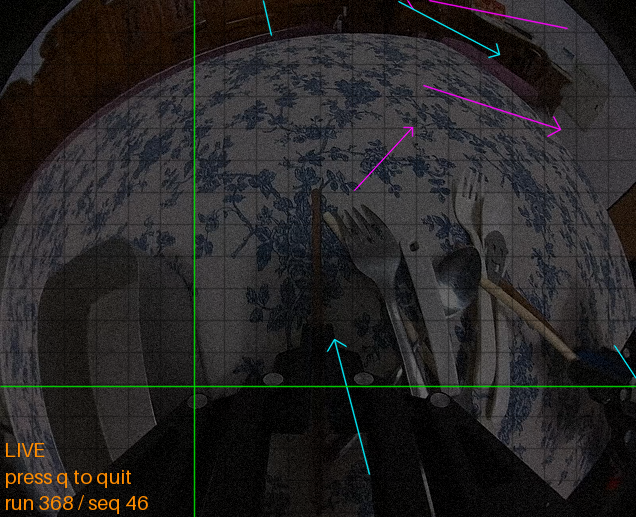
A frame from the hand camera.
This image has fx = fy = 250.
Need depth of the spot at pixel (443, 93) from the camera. 22.1 centimetres
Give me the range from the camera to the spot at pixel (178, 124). 21.0 centimetres
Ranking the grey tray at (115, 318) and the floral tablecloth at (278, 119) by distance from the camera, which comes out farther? the floral tablecloth
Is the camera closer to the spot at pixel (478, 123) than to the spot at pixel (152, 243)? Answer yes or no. no
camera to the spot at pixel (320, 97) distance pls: 20.9 centimetres
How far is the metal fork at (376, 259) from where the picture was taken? 13.5 centimetres
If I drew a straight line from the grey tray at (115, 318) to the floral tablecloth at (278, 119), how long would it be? 21.9 centimetres
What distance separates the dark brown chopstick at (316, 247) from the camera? 14.9 centimetres
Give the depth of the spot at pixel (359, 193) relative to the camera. 16.2 centimetres
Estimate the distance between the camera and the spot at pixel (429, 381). 11.8 centimetres
